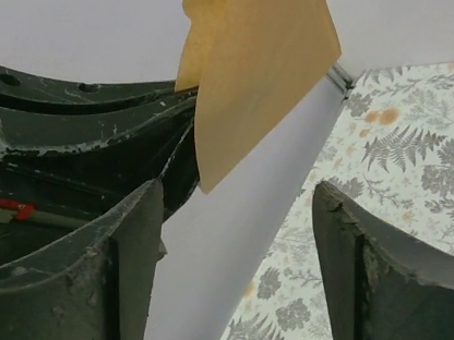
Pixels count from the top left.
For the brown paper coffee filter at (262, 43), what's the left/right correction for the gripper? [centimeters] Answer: right by 1.2
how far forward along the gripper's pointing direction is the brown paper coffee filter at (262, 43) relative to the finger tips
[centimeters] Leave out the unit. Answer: 7.4
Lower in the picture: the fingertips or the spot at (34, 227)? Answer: the spot at (34, 227)
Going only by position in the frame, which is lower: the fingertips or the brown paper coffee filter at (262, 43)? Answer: the fingertips
